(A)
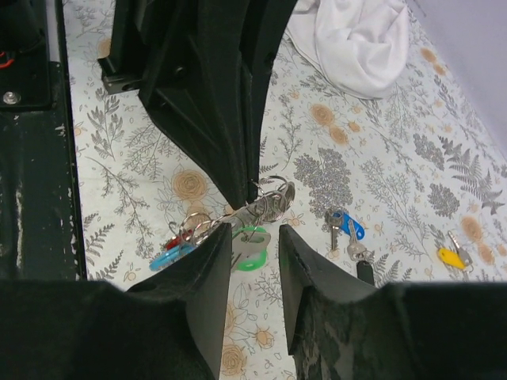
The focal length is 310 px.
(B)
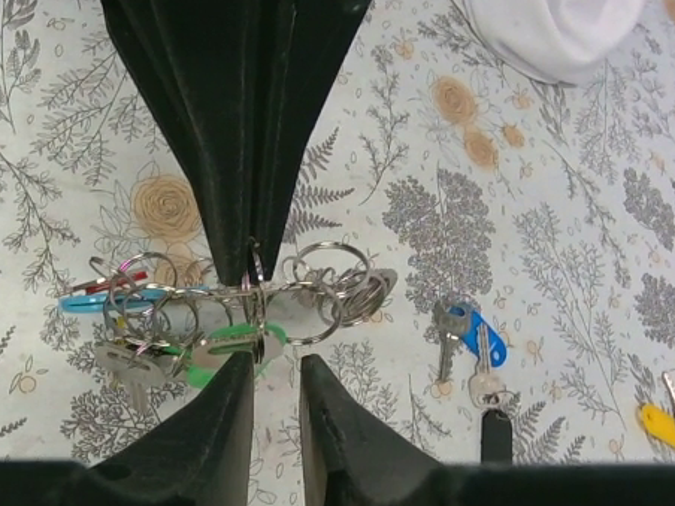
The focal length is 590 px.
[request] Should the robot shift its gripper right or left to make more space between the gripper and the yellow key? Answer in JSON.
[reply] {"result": "left"}
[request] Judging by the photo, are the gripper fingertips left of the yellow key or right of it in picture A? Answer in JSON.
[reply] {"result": "left"}
